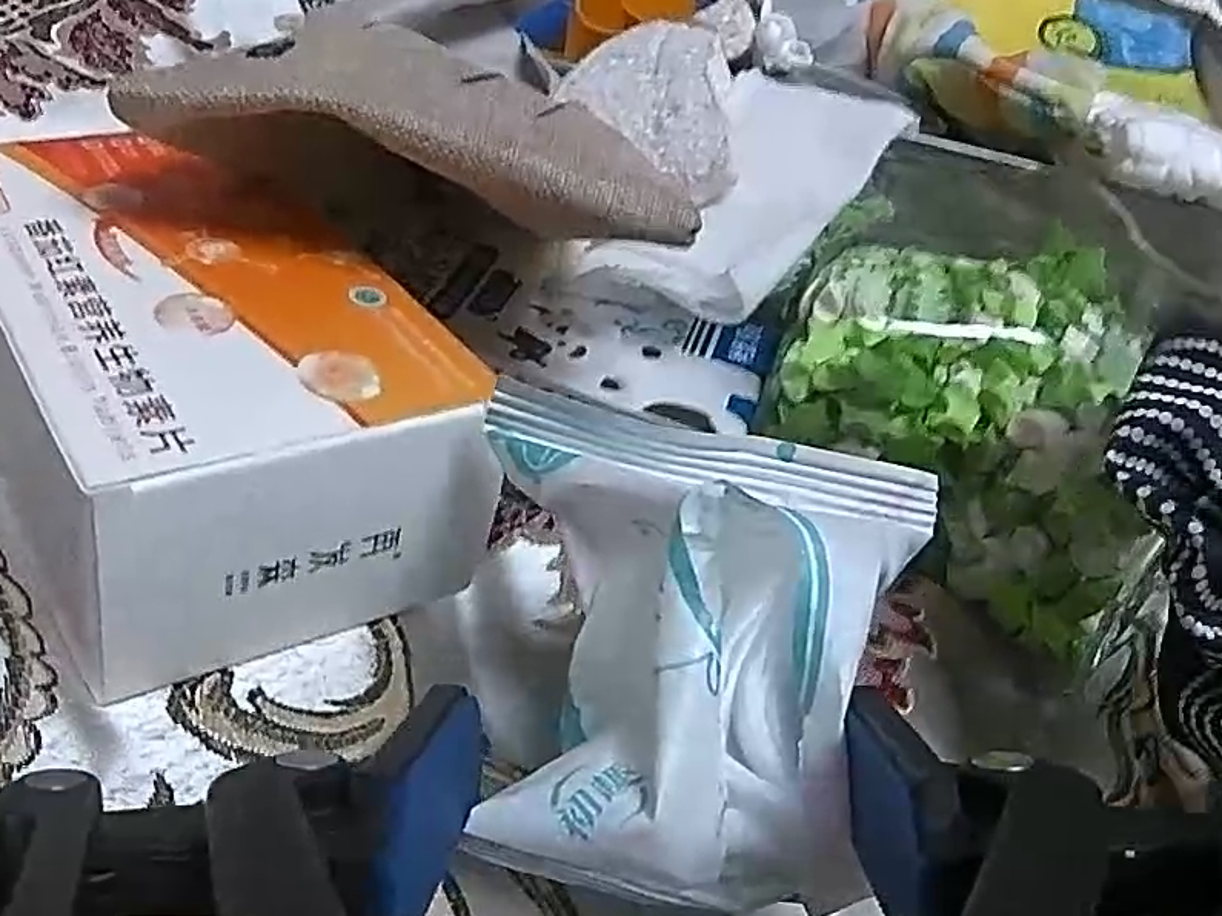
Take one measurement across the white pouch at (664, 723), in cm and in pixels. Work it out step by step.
Physical size ≈ 6.5 cm
Opposite edges: (633, 896), (718, 435)
Size in the image = √((718 − 633)² + (896 − 435)²) = 469 px
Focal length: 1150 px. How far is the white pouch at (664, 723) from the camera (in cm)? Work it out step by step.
Distance = focal length × physical size ÷ size in the image = 1150 × 6.5 ÷ 469 = 15.9 cm
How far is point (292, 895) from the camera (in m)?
0.076
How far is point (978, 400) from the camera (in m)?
0.256
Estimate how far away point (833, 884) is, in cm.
14.2
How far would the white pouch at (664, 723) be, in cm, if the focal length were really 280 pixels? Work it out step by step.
Distance = focal length × physical size ÷ size in the image = 280 × 6.5 ÷ 469 = 3.9 cm
